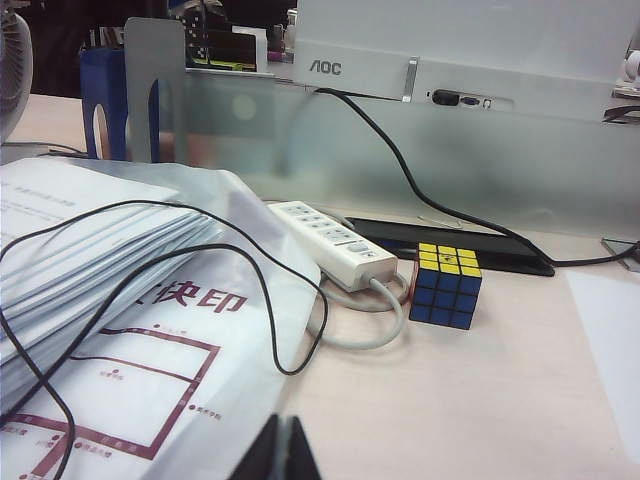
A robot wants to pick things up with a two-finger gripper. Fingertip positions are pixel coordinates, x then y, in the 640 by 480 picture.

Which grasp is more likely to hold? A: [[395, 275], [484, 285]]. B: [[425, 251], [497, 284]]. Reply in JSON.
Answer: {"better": "A", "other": "slips"}

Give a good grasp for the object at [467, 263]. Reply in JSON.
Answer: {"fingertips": [[401, 279], [482, 292]]}

